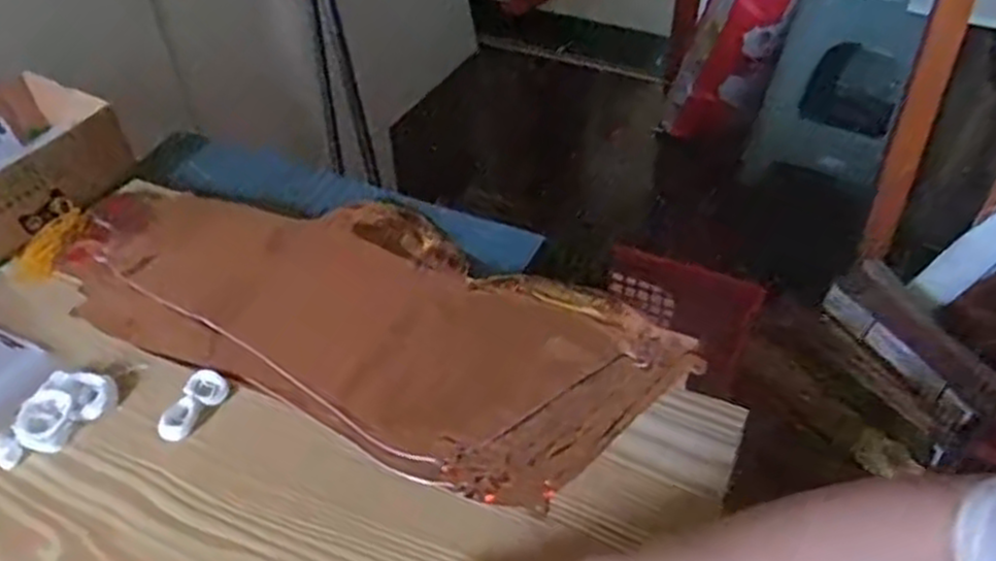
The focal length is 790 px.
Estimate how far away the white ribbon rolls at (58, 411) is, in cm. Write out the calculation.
Opposite edges: (20, 444), (109, 375)
Real span: about 7.3 cm
Apparent span = sqrt((109 - 20)^2 + (444 - 375)^2) = 113 px
Depth = focal length * real span / apparent span = 790 * 7.3 / 113 = 51.0 cm
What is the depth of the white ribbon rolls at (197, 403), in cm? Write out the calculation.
Opposite edges: (221, 375), (159, 437)
Real span: about 5.7 cm
Apparent span = sqrt((221 - 159)^2 + (437 - 375)^2) = 88 px
Depth = focal length * real span / apparent span = 790 * 5.7 / 88 = 51.2 cm
